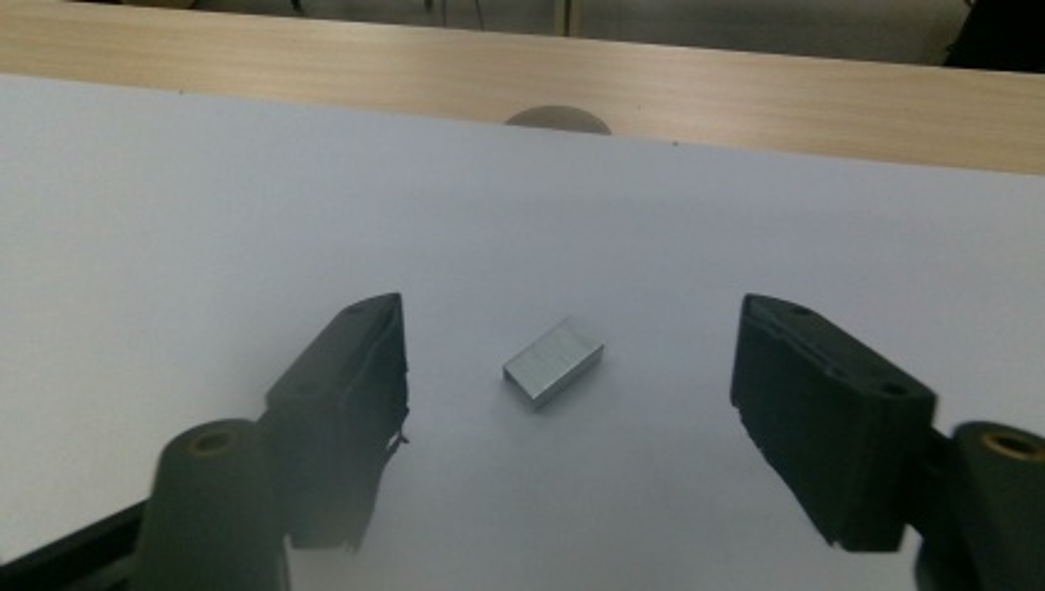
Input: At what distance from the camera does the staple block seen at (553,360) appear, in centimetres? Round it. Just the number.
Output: 14
